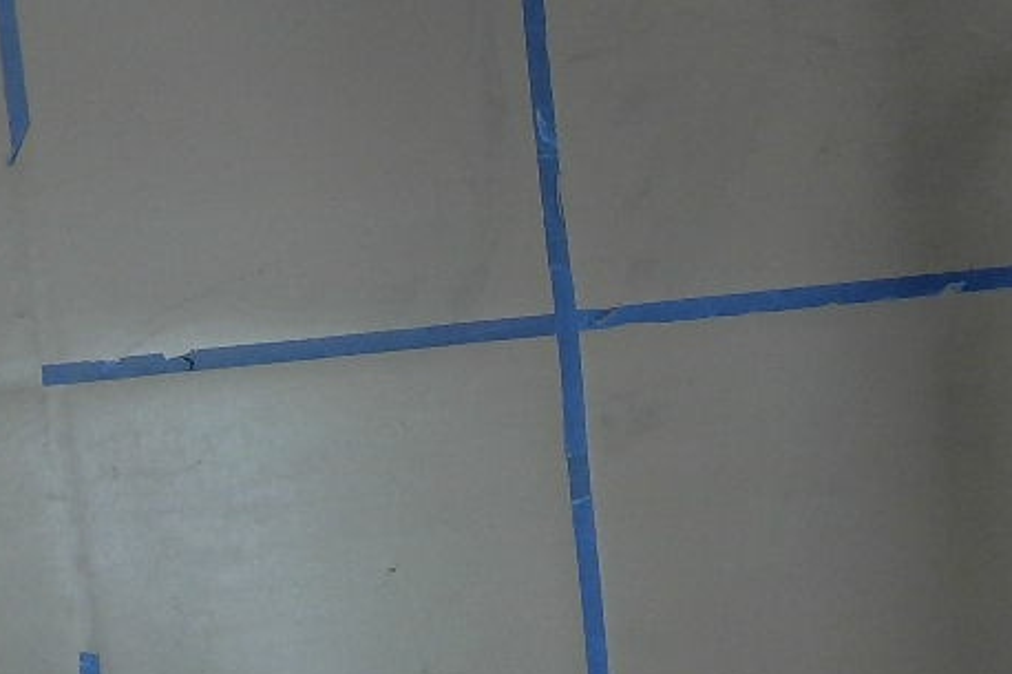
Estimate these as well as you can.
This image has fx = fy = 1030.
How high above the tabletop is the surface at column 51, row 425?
It's 0.0 inches up.
